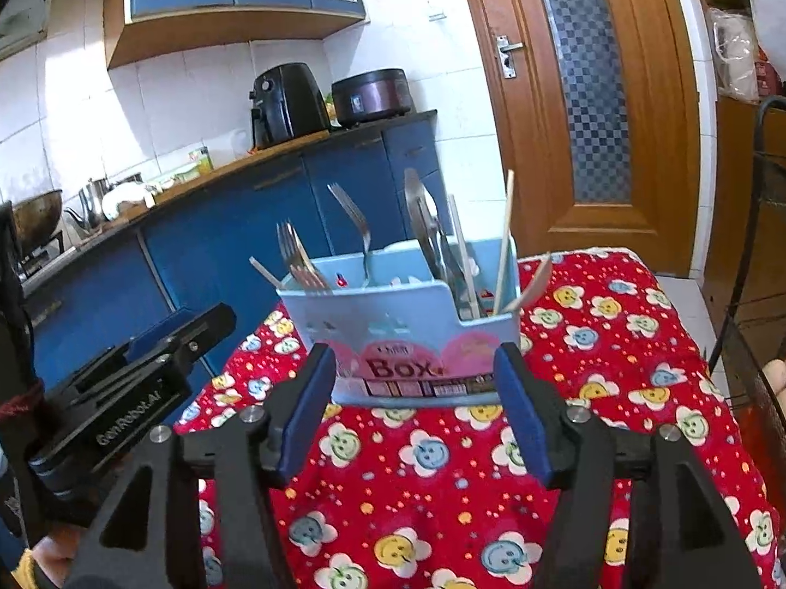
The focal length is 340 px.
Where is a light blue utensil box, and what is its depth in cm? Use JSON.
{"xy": [404, 349], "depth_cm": 24.4}
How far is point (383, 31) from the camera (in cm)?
126.7
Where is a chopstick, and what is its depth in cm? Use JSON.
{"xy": [501, 278], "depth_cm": 26.0}
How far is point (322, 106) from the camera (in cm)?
105.8
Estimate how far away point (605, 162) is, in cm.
112.8
